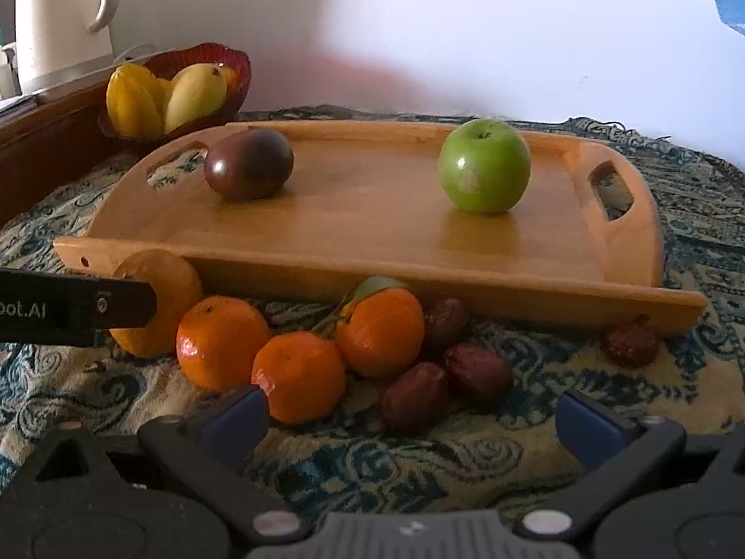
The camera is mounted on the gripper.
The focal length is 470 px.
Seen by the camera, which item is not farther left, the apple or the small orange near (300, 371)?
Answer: The apple
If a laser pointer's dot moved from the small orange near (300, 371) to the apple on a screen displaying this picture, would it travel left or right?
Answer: Right
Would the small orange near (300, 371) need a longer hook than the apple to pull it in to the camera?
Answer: No
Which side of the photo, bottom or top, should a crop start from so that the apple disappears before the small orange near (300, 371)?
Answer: Top
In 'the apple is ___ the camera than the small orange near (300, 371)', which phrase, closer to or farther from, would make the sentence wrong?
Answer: Closer to
